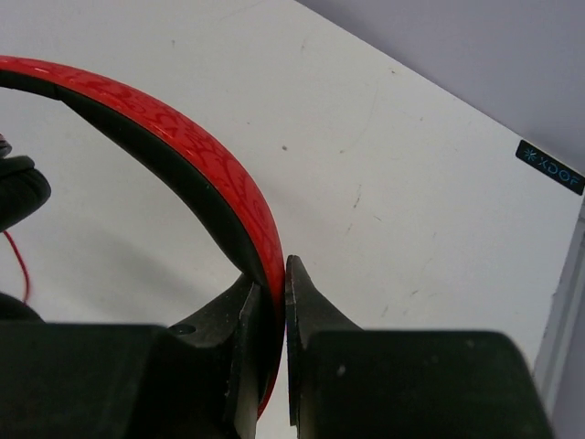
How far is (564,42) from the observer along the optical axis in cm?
39.6

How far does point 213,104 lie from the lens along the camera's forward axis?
1.485 feet

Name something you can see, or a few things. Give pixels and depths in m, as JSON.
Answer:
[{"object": "red headband", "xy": [196, 160], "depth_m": 0.101}]

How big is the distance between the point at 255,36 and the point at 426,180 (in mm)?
306

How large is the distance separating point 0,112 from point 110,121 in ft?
1.418

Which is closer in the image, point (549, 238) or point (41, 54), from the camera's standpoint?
point (41, 54)

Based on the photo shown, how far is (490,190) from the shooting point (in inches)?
18.87

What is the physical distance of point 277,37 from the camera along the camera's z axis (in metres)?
0.498

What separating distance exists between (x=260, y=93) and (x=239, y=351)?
44.1 cm

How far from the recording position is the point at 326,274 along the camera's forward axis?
412mm

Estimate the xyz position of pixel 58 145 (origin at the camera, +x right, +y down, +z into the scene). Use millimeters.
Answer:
(-269, -91, 407)

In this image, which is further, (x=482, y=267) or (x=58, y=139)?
(x=482, y=267)

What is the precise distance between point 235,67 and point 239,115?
0.242ft

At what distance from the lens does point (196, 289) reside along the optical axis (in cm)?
38.6

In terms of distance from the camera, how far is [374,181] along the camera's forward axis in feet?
1.497

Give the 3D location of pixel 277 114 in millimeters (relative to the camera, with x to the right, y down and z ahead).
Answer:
(-20, -142, 462)

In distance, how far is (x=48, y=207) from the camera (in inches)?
15.23
